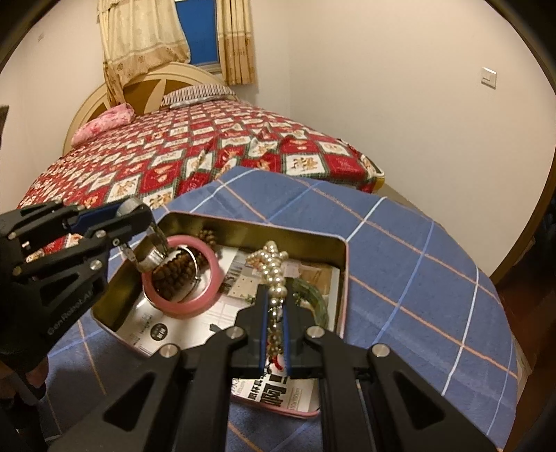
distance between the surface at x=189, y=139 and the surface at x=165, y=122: 56.5 centimetres
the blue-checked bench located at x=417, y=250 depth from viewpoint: 22.0 centimetres
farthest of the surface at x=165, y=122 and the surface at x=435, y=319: The surface at x=165, y=122
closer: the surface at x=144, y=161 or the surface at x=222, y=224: The surface at x=222, y=224
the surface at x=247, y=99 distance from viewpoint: 191.5 centimetres
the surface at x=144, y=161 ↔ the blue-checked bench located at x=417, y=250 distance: 59.5 centimetres
